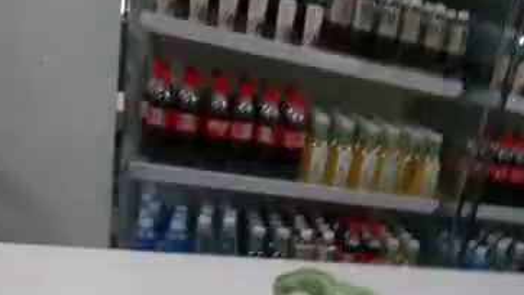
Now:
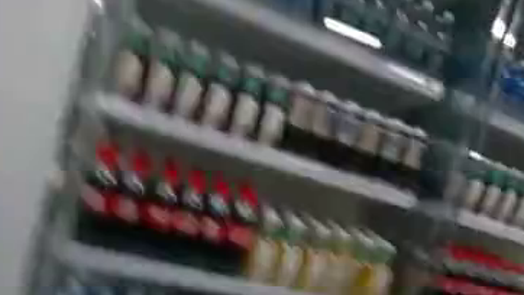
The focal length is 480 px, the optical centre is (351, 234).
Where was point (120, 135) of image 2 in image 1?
[167, 50]
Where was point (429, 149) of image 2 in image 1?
[472, 33]
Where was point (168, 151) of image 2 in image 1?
[215, 62]
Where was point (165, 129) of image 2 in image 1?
[210, 40]
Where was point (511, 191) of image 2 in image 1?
out of view
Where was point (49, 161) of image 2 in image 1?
[103, 86]
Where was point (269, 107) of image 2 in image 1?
[310, 7]
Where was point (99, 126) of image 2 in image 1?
[145, 43]
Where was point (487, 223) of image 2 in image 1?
out of view
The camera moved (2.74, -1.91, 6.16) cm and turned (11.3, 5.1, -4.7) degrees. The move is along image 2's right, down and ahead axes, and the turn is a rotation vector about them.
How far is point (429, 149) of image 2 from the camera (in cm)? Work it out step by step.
Same point in image 1: (472, 33)
Lens distortion: small
With the camera's turn undone = (472, 33) rotated by (-11.3, -5.1, 4.7) degrees = (433, 147)
Shift in x = 433 − 429 = 4 px, too small to triangulate
Depth by eye ≈ 146.3 cm
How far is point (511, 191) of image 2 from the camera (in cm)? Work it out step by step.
Same point in image 1: out of view, so can't triangulate
Depth by eye ≈ 161.8 cm
